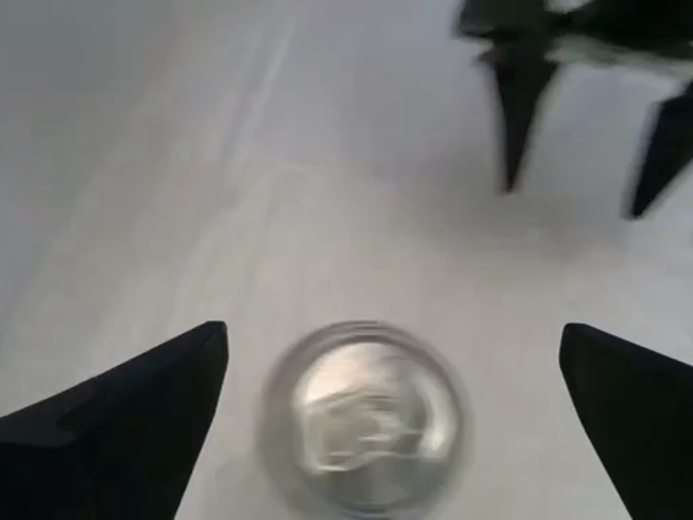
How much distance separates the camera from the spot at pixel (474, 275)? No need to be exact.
11 in

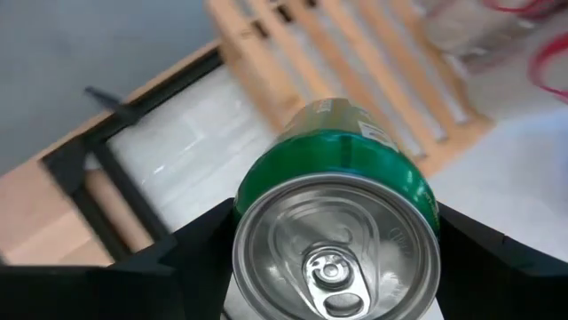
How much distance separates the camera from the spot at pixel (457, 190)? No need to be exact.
17 in

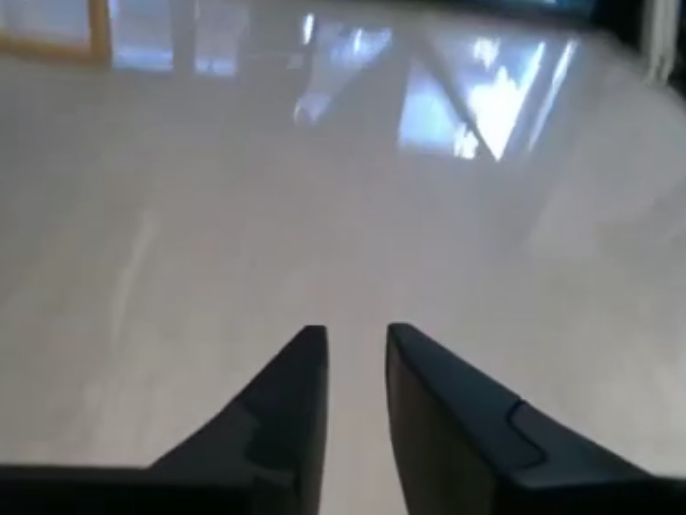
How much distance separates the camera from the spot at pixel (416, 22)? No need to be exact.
22 in

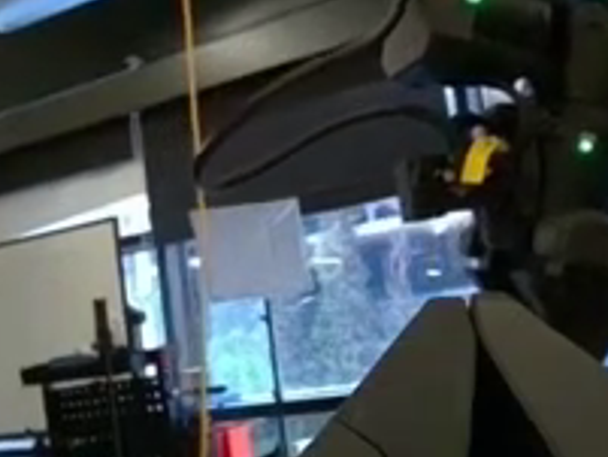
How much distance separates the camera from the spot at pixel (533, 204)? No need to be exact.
19 in

